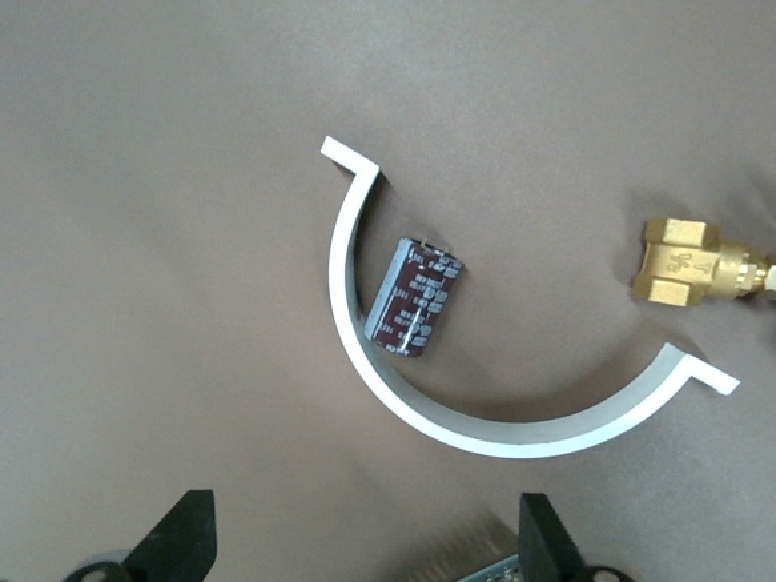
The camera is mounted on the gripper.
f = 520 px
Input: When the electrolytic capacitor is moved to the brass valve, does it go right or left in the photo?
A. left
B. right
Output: B
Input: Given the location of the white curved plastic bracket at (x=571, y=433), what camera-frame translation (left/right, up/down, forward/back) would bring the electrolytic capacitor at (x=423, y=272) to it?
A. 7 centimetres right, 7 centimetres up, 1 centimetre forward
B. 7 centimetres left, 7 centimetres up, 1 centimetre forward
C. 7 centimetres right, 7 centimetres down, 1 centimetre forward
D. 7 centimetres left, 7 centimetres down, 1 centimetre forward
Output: C
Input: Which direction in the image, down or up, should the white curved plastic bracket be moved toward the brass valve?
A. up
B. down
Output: A
